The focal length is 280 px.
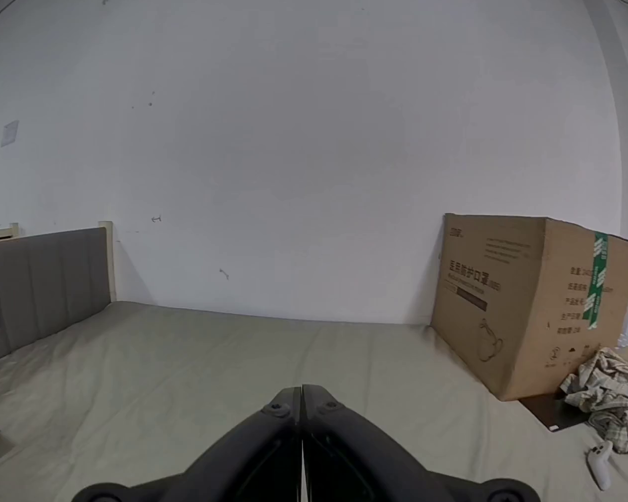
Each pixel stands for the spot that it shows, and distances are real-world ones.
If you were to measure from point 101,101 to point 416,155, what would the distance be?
1541mm

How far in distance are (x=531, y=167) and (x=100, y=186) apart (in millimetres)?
2064

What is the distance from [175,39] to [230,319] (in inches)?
53.00

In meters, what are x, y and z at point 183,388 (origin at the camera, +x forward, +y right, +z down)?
(0.585, -0.316, 0.331)

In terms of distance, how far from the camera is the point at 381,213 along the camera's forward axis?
44.02 inches

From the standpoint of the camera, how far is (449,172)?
1.084m

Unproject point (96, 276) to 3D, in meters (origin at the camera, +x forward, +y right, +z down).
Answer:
(0.996, -0.948, 0.100)

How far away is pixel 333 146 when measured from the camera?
108.0 cm

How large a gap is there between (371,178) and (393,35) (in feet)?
2.265

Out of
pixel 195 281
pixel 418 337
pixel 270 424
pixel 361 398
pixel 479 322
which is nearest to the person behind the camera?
pixel 270 424

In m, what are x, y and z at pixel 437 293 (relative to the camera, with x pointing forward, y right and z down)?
(1.133, 0.532, 0.177)

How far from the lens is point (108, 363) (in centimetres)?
61.6

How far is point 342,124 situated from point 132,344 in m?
1.108

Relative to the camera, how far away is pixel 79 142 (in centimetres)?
107.3

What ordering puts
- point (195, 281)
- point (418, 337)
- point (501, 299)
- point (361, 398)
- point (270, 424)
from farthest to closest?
point (195, 281)
point (418, 337)
point (501, 299)
point (361, 398)
point (270, 424)

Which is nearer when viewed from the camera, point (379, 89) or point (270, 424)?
point (270, 424)

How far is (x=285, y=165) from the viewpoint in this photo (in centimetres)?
109.4

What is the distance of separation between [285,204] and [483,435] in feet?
3.285

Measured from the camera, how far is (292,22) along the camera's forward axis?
1002 mm

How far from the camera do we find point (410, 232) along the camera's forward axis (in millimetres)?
1129

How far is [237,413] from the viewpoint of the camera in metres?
0.527

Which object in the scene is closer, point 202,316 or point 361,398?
point 361,398

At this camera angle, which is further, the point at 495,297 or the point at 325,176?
the point at 325,176
